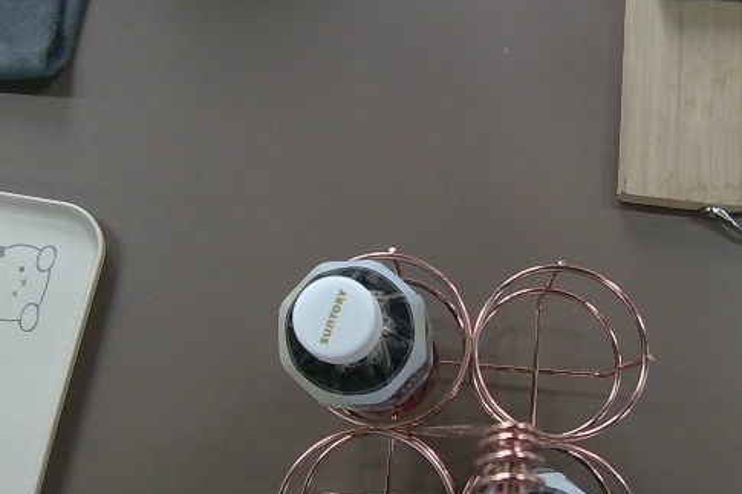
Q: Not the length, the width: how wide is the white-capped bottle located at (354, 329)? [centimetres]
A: 7 centimetres
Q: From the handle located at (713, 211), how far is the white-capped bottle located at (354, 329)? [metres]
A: 0.32 metres
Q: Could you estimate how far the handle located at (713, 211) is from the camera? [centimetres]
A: 51 centimetres
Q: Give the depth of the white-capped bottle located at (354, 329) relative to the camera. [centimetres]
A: 30 centimetres
